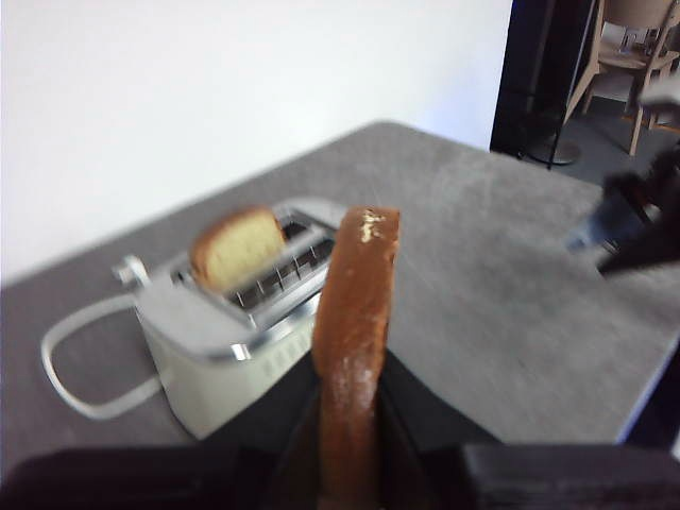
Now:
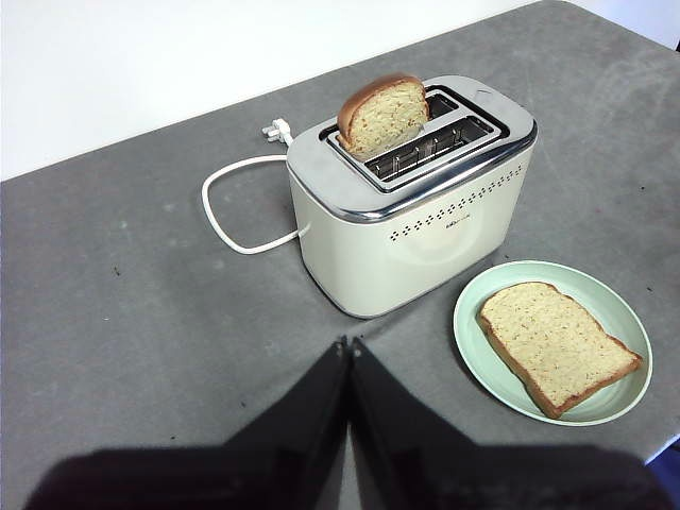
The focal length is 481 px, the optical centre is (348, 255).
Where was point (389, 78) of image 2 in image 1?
[239, 209]
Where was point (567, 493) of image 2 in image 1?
on the gripper
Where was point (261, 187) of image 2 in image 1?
[118, 335]
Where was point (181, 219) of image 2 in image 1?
[19, 392]
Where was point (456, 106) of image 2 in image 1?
[309, 226]
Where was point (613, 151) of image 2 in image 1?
[460, 242]
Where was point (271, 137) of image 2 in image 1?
[124, 278]
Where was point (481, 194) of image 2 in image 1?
hidden
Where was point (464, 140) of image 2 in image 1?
[323, 257]
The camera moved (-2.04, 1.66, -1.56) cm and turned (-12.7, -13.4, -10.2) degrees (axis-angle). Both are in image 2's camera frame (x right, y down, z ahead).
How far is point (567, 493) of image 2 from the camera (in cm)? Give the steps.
Same point in image 1: it moves with the camera, so can't triangulate
Depth by eye ≈ 5.2 cm
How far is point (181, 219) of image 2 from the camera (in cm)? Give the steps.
Same point in image 1: (19, 392)
Lens distortion: small
With the camera's turn undone = (19, 392) rotated by (12.7, 13.4, 10.2) degrees = (162, 230)
Disparity in x = 162 - 181 = -19 px
Pixels from centre = 162 - 348 = -186 px
Depth = (focal length * move right - pixels from centre * move ahead) / disparity = (481 * (-2.04) - (-186) * (-1.56)) / (-19) = (-981.24 - 290.16) / (-19) = -1271.4 / (-19) = 66.9 cm
